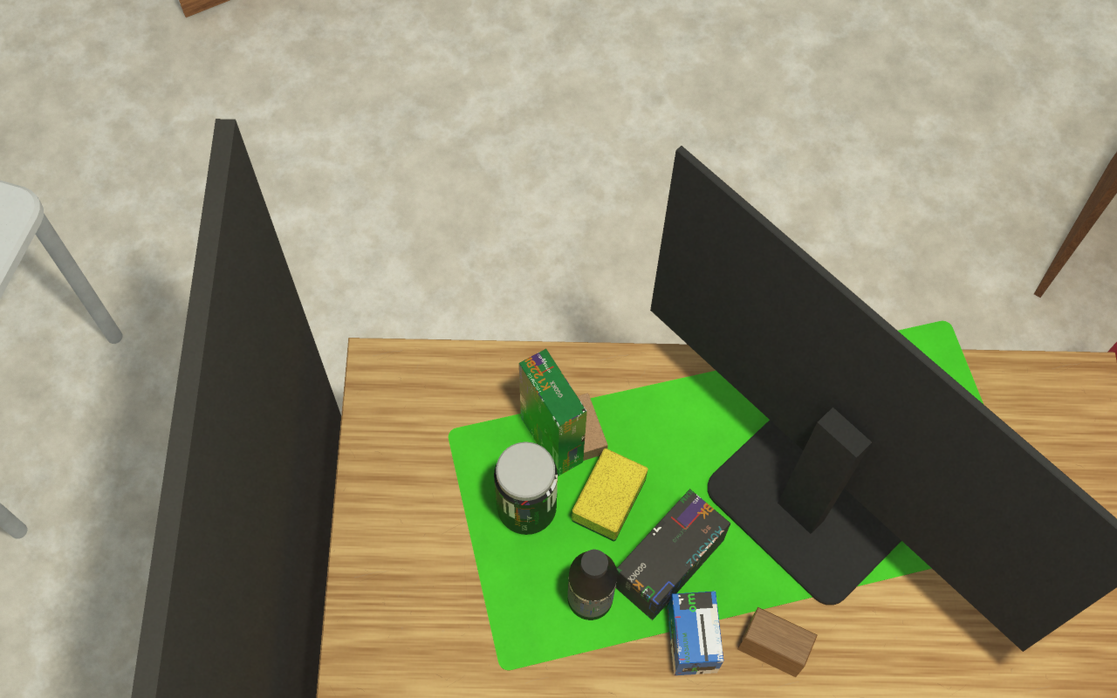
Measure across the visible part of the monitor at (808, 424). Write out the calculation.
Physical span ≈ 57.5 cm
Opposite edges: (653, 291), (1051, 632)
Span in pixels = √((1051 - 653)² + (632 - 291)²) = 524 px
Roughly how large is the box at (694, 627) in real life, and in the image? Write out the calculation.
Physical span ≈ 9.2 cm
Opposite edges: (691, 592), (699, 673)
Span in pixels = √((699 - 691)² + (673 - 592)²) = 81 px
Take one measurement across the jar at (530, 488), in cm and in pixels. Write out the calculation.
Physical span ≈ 7.2 cm
Opposite edges: (495, 488), (557, 488)
Span in pixels = 557 - 495 = 62 px
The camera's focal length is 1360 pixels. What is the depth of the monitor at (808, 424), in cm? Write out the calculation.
Distance = focal length × physical span / span in pixels = 1360 × 57.5 / 524 = 149.2 cm
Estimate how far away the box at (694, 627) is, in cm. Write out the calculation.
Distance = focal length × physical span / span in pixels = 1360 × 9.2 / 81 = 154.5 cm
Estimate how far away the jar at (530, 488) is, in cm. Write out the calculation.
Distance = focal length × physical span / span in pixels = 1360 × 7.2 / 62 = 157.9 cm
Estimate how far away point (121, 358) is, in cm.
243.9
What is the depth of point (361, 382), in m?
1.766
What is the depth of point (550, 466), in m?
1.571
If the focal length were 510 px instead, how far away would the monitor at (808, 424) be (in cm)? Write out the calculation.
Distance = focal length × physical span / span in pixels = 510 × 57.5 / 524 = 56.0 cm
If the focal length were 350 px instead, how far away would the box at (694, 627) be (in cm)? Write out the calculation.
Distance = focal length × physical span / span in pixels = 350 × 9.2 / 81 = 39.8 cm
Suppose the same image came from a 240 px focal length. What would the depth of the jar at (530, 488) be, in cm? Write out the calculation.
Distance = focal length × physical span / span in pixels = 240 × 7.2 / 62 = 27.9 cm
